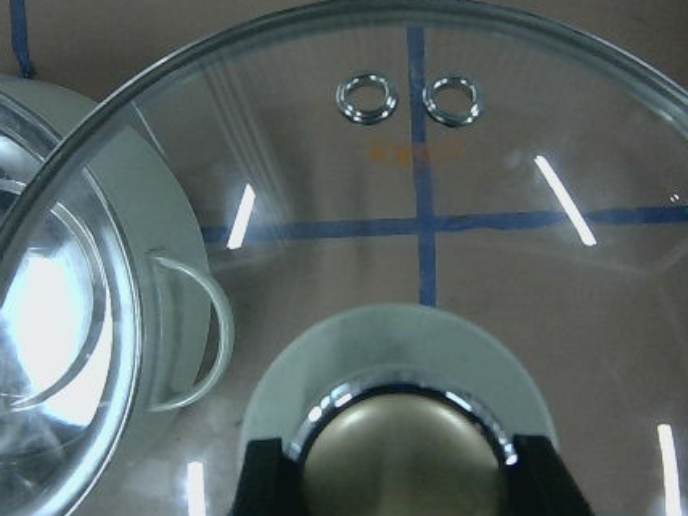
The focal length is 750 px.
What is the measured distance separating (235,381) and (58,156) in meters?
0.260

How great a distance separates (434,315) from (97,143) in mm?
111

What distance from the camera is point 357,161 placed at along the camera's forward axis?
44.0 cm

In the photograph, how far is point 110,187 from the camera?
0.334 meters

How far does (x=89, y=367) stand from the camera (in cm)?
39.4

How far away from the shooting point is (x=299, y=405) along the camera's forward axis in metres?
0.167

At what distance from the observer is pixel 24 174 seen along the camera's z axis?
400 millimetres

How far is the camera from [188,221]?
16.29 inches

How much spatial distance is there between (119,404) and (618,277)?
0.282m

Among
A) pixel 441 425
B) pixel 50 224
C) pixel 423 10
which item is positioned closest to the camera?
pixel 441 425

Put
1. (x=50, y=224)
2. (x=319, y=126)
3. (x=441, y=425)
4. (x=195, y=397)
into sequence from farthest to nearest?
1. (x=319, y=126)
2. (x=50, y=224)
3. (x=195, y=397)
4. (x=441, y=425)

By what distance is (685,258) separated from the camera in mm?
424

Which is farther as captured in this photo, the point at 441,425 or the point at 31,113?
the point at 31,113

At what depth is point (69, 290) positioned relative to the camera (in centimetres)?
39.3

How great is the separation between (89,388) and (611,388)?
29.3 cm

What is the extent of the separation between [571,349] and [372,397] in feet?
1.059

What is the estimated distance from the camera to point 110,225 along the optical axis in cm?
33.2

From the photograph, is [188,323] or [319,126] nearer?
[188,323]

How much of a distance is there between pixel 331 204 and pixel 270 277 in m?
0.057

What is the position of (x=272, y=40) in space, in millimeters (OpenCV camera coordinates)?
(-22, -66, 223)

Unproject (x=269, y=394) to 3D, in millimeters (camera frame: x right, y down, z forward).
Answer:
(-17, 30, 169)

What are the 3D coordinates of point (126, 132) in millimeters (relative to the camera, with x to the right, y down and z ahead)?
(-65, -38, 222)

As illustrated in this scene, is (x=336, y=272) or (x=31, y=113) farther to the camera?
(x=336, y=272)
